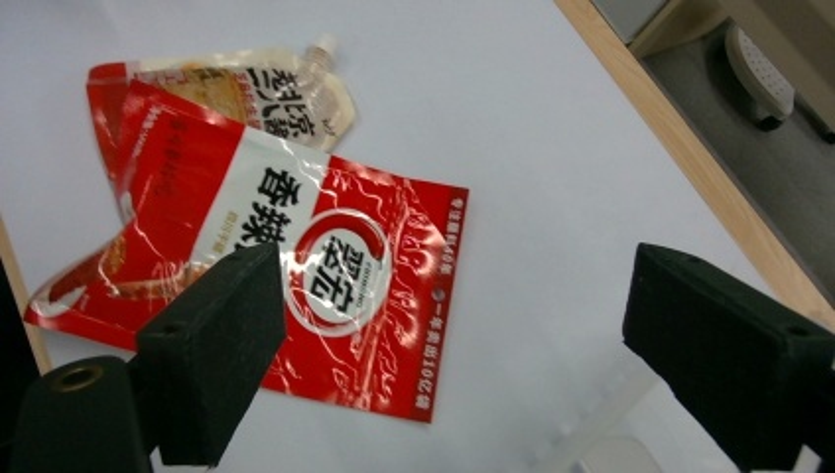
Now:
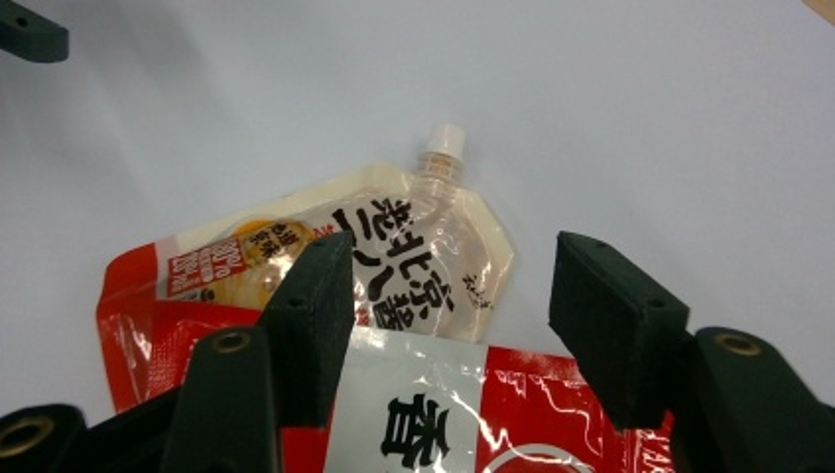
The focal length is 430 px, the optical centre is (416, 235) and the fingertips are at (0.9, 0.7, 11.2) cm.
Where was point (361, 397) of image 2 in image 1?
[247, 162]
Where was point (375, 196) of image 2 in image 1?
[275, 67]
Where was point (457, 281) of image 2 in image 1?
[319, 121]
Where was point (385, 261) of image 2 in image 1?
[275, 101]
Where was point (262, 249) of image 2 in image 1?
[199, 76]
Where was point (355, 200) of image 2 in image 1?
[262, 66]
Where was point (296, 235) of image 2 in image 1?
[221, 74]
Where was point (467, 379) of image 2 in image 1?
[316, 170]
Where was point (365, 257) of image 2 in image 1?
[263, 95]
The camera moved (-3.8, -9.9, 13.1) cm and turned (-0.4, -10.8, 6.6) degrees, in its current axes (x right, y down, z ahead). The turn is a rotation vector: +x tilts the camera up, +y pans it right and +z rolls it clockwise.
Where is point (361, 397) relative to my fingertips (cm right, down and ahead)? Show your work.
Match in image 1: (247, 162)
Lens distortion: small
With the camera's turn undone = (247, 162) rotated by (0.4, 10.8, -6.6) degrees = (328, 177)
Disparity in y = 177 − 397 = -220 px
Pixels from centre = 177 − 235 = -58 px
Depth = (focal length × move down − pixels from centre × move ahead) / disparity = (430 × (-9.9) − (-58) × 13.1) / (-220) = (-4257 − (-759.8)) / (-220) = -3497.2 / (-220) = 15.9 cm
Right of the camera = (x − centre x) × depth / focal length = (361 − 416) × 15.9 / 430 = -2.0 cm
Down from the camera = (y − centre y) × depth / focal length = (397 − 235) × 15.9 / 430 = 6.0 cm
Offset = (right, down, depth) − fingertips = (-2.0, 6.0, 15.9) − (0.9, 0.7, 11.2) = (-2.9, 5.3, 4.7) cm
Is that point where the fingertips would close? no
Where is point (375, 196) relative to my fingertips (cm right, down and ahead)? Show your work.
Match in image 1: (275, 67)
Lens distortion: small
With the camera's turn undone = (275, 67) rotated by (0.4, 10.8, -6.6) degrees = (343, 83)
Disparity in y = 83 − 196 = -113 px
Pixels from centre = 83 − 235 = -152 px
Depth = (focal length × move down − pixels from centre × move ahead) / disparity = (430 × (-9.9) − (-152) × 13.1) / (-113) = (-4257 − (-1991.2)) / (-113) = -2265.8 / (-113) = 20.1 cm
Right of the camera = (x − centre x) × depth / focal length = (375 − 416) × 20.1 / 430 = -1.9 cm
Down from the camera = (y − centre y) × depth / focal length = (196 − 235) × 20.1 / 430 = -1.8 cm
Offset = (right, down, depth) − fingertips = (-1.9, -1.8, 20.1) − (0.9, 0.7, 11.2) = (-2.8, -2.5, 8.9) cm
Is that point where the fingertips would close? no
